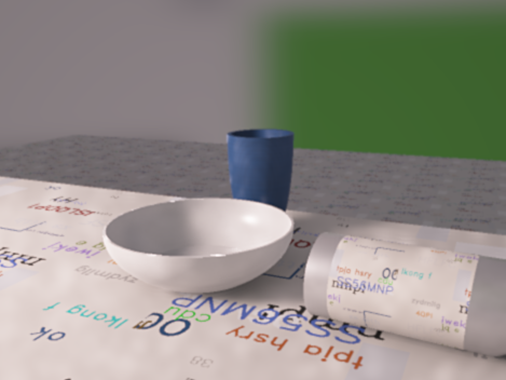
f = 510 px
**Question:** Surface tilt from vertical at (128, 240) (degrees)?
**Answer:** 36

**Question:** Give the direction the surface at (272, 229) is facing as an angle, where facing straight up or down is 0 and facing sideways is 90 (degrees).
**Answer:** 60

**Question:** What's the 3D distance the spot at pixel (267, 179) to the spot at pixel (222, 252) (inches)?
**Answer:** 3.0

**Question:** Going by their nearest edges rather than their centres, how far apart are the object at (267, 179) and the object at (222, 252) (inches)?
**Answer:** 0.3

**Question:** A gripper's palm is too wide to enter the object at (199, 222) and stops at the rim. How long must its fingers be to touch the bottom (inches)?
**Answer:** 1.4

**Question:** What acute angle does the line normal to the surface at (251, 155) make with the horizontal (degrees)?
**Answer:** 1

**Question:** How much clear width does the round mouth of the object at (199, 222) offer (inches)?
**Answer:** 5.6

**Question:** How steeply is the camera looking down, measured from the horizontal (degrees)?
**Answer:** 14

